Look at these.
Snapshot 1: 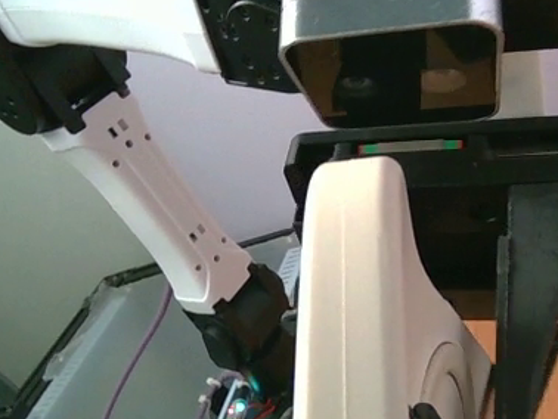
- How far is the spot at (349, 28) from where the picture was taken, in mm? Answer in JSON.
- {"value_mm": 111}
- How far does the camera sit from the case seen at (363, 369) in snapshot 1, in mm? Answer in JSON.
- {"value_mm": 63}
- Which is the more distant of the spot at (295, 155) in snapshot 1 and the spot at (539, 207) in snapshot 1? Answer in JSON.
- {"value": "spot at (295, 155) in snapshot 1"}
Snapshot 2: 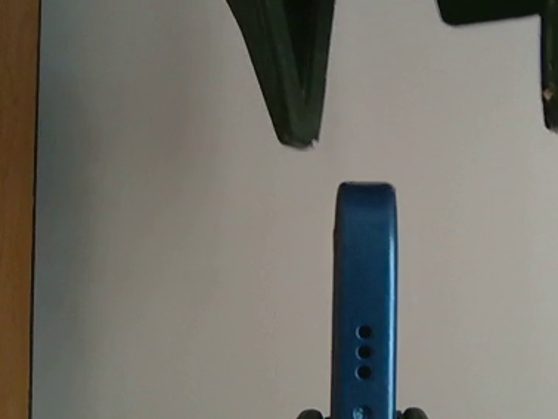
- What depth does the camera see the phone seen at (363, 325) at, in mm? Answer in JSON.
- {"value_mm": 75}
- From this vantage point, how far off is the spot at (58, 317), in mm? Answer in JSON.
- {"value_mm": 512}
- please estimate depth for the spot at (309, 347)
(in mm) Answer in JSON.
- {"value_mm": 474}
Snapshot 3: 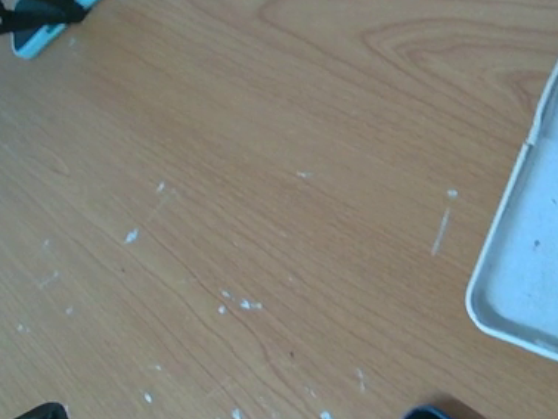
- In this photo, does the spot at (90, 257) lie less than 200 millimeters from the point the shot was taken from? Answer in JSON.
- {"value": false}
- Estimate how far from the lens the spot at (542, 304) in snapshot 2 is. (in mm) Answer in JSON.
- {"value_mm": 448}
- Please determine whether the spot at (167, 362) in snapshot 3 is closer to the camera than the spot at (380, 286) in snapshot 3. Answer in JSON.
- {"value": false}
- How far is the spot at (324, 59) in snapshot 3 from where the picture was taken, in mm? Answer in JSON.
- {"value_mm": 346}
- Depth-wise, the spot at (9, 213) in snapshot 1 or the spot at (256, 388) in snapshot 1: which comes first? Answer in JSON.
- {"value": "spot at (256, 388) in snapshot 1"}
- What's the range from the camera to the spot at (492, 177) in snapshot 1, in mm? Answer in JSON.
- {"value_mm": 143}
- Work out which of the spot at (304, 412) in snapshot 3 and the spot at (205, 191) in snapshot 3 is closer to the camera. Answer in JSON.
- {"value": "spot at (304, 412) in snapshot 3"}
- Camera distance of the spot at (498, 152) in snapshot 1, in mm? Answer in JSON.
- {"value_mm": 155}
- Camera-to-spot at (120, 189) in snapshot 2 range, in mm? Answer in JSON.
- {"value_mm": 517}
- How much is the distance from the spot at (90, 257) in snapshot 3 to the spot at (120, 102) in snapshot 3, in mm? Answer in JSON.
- {"value_mm": 120}
